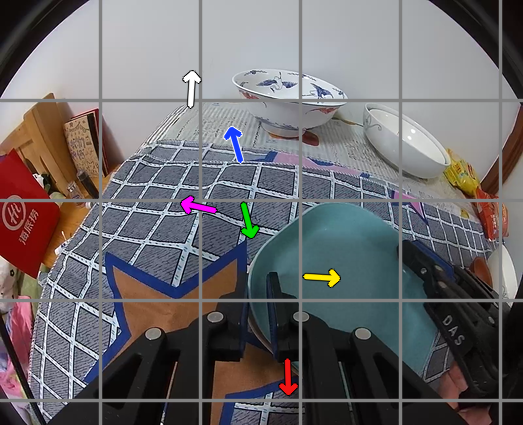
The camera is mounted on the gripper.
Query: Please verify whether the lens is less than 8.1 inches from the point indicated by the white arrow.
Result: no
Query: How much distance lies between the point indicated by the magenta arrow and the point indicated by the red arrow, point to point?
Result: Looks like 7.6 inches.
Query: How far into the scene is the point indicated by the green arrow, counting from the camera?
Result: Looks like 7.0 inches.
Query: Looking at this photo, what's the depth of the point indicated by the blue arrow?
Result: About 11.5 inches from the camera.
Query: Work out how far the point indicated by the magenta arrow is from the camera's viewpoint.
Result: 7.5 inches from the camera.
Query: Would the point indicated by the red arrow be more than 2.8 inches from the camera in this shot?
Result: yes
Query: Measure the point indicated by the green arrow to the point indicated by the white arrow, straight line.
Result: Somewhere around 15.0 inches.
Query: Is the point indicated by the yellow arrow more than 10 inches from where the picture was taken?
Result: no
